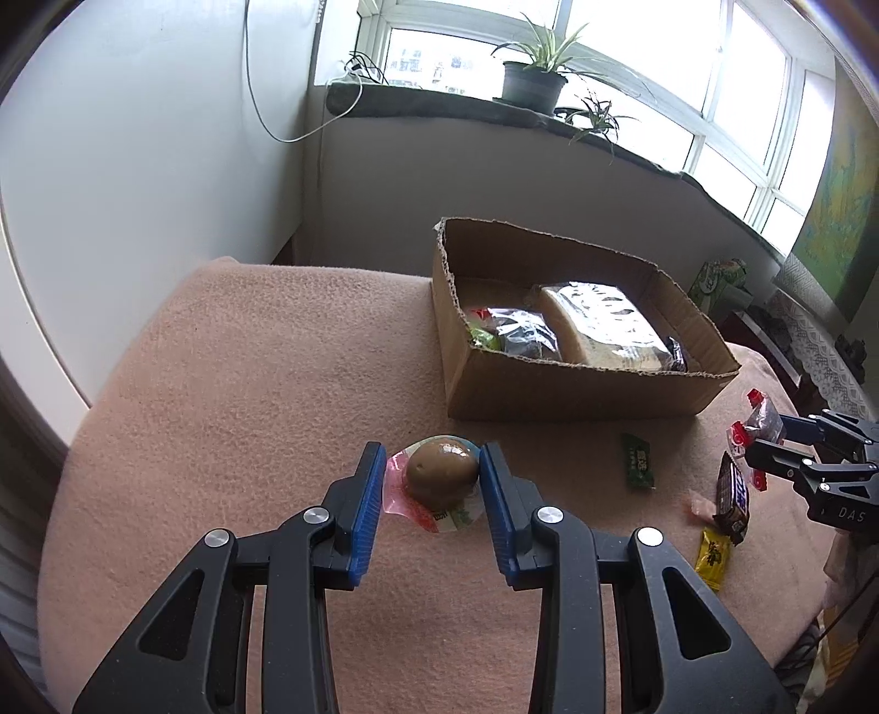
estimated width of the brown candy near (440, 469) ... 0.025 m
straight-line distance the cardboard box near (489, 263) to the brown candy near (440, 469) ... 0.237 m
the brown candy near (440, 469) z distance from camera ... 0.112 m
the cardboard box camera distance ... 0.303 m
